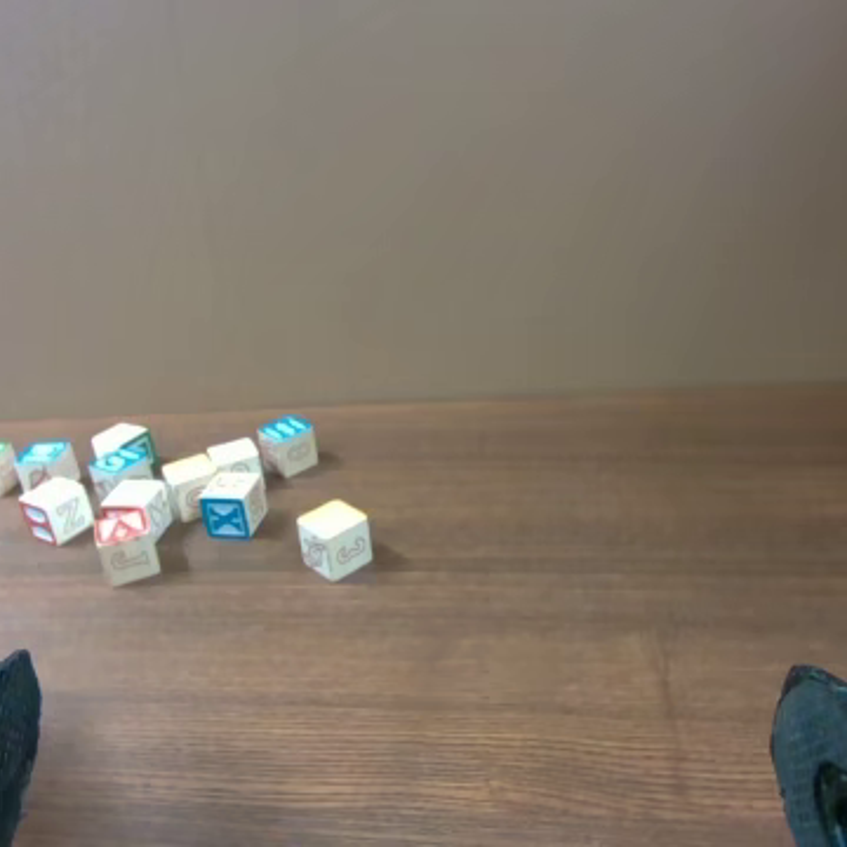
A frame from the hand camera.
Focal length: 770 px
<question>Is the measured width of the pale cube seen at <234, 497> below 0.6 inches?
1) Yes 2) No</question>
<answer>2)</answer>
<question>Identify the direction, left or right, in which the pale cube seen at <234, 497> must move to be horizontally centred in the picture.
1) right 2) left</question>
<answer>1)</answer>
